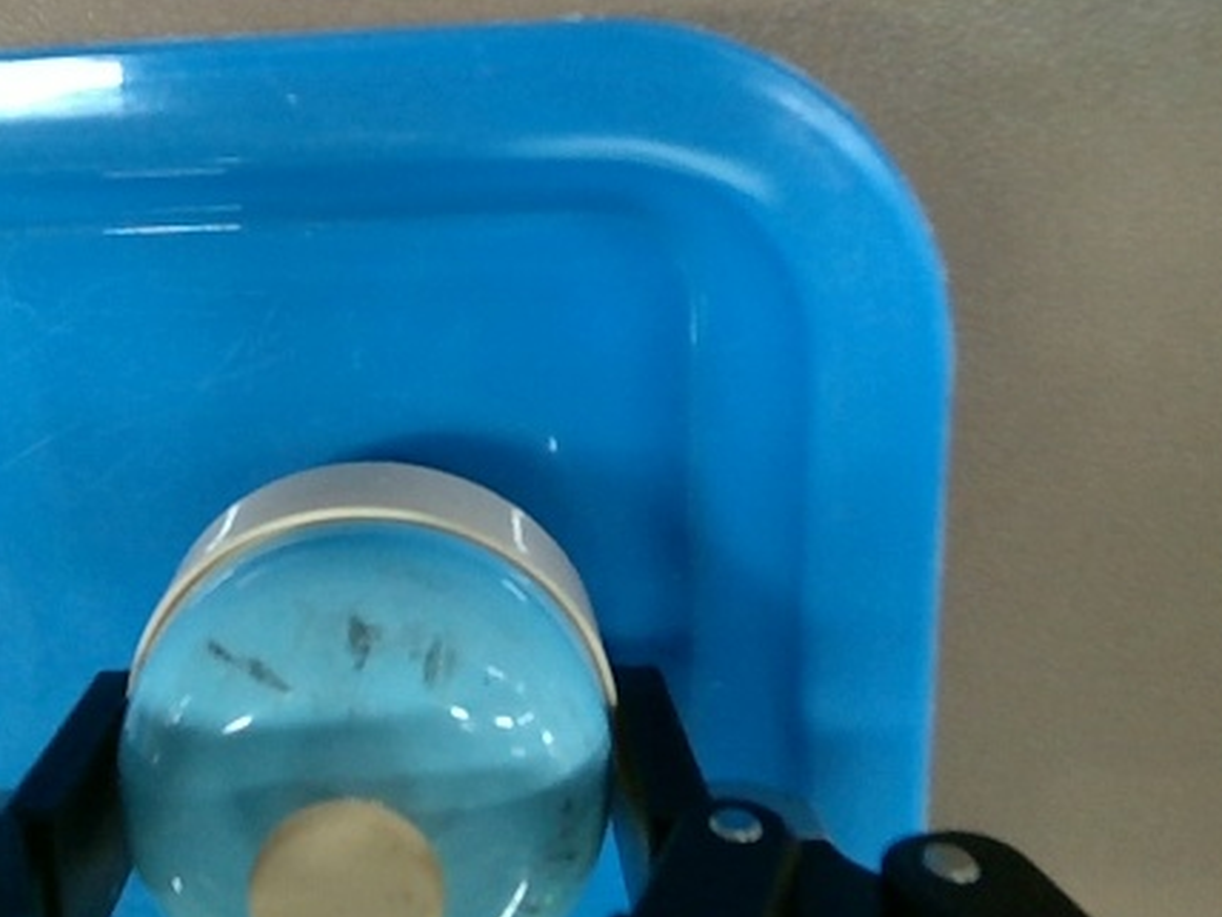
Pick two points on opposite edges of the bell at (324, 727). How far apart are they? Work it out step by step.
Real span ≈ 5.5 cm
Opposite edges: (124, 727), (612, 727)
Apparent span = 612 − 124 = 488 px
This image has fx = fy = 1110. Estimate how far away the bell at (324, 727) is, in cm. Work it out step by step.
Depth = focal length × real span / apparent span = 1110 × 5.5 / 488 = 12.5 cm
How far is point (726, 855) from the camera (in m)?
0.107
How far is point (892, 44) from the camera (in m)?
0.138
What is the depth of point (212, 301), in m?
0.155
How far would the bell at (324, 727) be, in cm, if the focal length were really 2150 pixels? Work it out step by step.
Depth = focal length × real span / apparent span = 2150 × 5.5 / 488 = 24.2 cm
